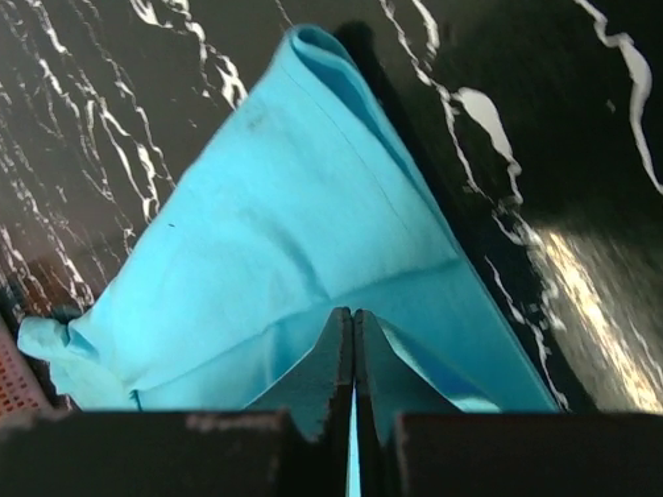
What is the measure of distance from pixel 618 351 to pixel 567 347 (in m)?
0.016

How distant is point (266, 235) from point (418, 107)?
102 mm

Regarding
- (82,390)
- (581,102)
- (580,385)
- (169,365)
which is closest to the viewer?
(581,102)

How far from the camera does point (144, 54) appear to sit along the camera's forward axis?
0.278m

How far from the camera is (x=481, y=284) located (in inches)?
7.00

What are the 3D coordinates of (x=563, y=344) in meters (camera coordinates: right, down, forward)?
(0.078, 0.032, 0.169)

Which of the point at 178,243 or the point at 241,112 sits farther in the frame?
the point at 178,243

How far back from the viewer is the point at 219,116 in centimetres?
25.3

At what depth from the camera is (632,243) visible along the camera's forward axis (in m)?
0.143

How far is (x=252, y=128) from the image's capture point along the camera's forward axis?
223mm

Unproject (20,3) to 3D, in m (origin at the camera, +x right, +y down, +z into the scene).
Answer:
(-0.210, -0.165, 0.357)

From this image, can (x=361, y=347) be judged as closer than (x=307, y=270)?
Yes

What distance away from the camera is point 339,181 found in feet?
0.655

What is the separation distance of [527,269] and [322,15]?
117mm

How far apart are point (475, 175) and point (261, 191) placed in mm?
103

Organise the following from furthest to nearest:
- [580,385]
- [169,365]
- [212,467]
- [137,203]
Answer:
[169,365] > [137,203] > [580,385] > [212,467]

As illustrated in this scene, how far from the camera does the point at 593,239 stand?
0.150 metres

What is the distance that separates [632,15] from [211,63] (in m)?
0.179

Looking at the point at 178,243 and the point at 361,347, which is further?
the point at 178,243

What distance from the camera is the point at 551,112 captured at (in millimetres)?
145

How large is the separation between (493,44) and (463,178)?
4.4 cm

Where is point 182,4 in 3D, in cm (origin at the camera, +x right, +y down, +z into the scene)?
(-6.9, -11.3, 24.2)

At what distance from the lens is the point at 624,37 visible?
4.98 inches
